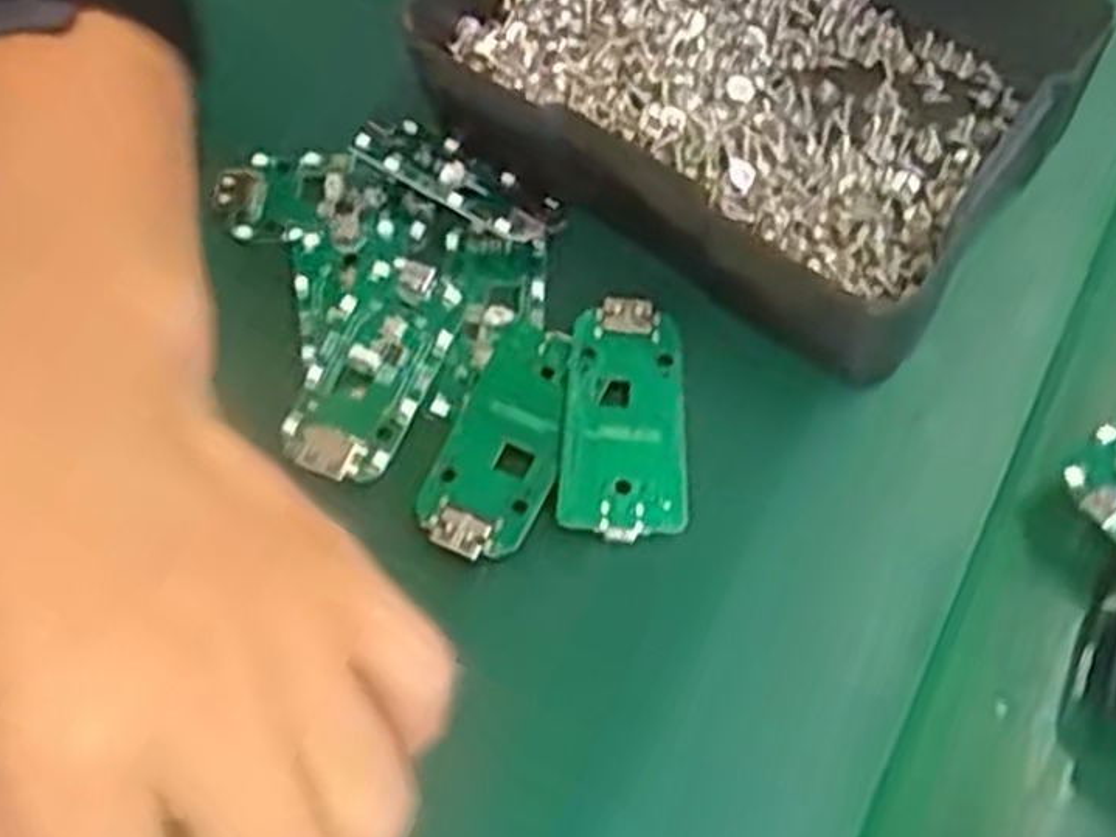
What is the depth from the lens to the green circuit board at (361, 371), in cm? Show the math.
Edges: (417, 261), (329, 481)
Real size parallel to the image plane: about 6.3 cm
Size in the image = sqrt((417 - 329)^2 + (481 - 261)^2) = 237 px
Focal length: about 1170 px
Distance = focal length * real size / size in the image = 1170 * 6.3 / 237 = 31.1 cm
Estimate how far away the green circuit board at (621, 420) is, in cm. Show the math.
Edges: (622, 297), (621, 543)
Real size parallel to the image plane: about 6.4 cm
Size in the image = sqrt((622 - 621)^2 + (543 - 297)^2) = 246 px
Distance = focal length * real size / size in the image = 1170 * 6.4 / 246 = 30.4 cm
